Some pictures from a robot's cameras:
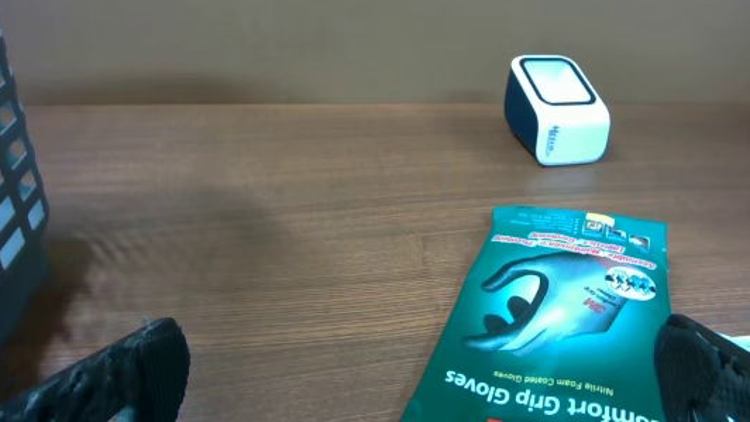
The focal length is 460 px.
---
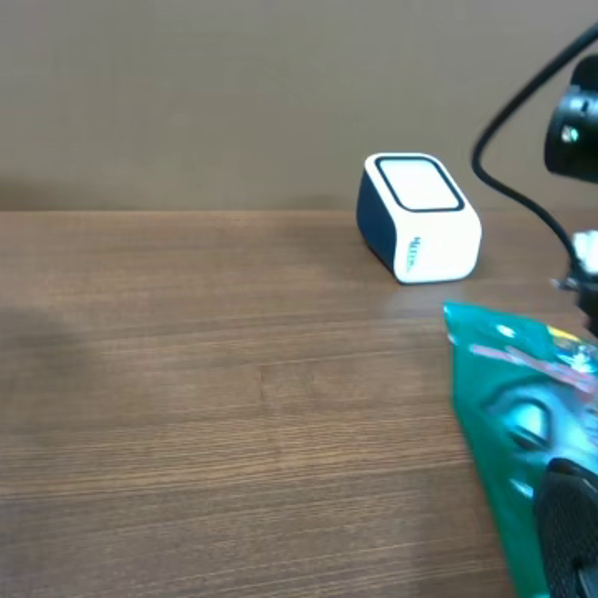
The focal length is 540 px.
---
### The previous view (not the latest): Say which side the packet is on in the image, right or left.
right

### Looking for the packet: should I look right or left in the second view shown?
right

